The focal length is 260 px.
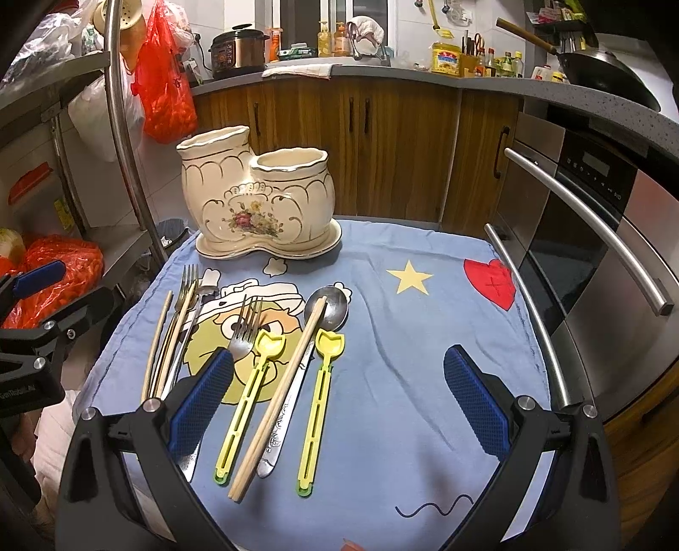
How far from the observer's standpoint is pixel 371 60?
1.02 m

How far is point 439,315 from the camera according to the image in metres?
0.24

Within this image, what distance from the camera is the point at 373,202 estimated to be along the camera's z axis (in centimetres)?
117.1

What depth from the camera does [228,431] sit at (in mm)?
154

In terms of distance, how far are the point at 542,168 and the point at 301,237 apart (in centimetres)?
49.8

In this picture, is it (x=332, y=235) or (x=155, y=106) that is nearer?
(x=332, y=235)

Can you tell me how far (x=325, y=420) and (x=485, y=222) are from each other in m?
0.73

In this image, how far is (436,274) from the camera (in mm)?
286

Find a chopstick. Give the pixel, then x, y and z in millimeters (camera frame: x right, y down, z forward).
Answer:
(280,399), at (-41, 90, 177)

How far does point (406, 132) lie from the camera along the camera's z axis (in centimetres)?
92.0

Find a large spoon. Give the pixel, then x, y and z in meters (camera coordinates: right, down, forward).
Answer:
(329, 310), at (-0.006, 0.030, 0.243)

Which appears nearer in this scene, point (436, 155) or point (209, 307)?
point (209, 307)

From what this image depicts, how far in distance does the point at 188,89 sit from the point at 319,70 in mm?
520

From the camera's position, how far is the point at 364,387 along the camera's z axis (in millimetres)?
190

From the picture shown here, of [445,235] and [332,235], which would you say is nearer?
[332,235]

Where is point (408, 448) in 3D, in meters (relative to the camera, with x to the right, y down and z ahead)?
(0.050, 0.119, 0.149)

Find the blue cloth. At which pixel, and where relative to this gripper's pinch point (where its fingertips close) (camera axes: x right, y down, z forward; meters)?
[425, 382], offset (0.069, 0.046, 0.059)

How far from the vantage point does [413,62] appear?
0.98 m

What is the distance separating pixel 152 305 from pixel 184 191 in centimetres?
13.4

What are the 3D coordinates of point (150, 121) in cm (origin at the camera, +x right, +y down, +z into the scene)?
(-66.3, -55.8, 62.3)
